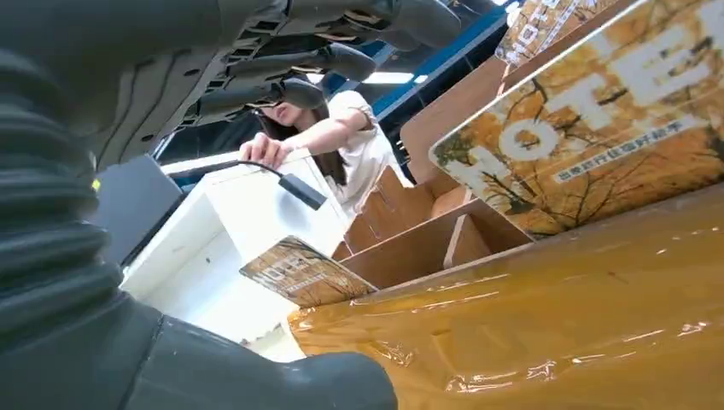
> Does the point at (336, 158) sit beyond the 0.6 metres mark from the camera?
Yep.
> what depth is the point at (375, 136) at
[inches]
38.5 inches or so.
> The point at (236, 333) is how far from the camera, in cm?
78.0 centimetres or so.
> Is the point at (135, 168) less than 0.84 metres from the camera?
Yep.
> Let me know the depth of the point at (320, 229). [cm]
The point at (320, 229) sits about 55.6 centimetres away.
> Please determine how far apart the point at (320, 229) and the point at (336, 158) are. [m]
Close to 0.385 metres.
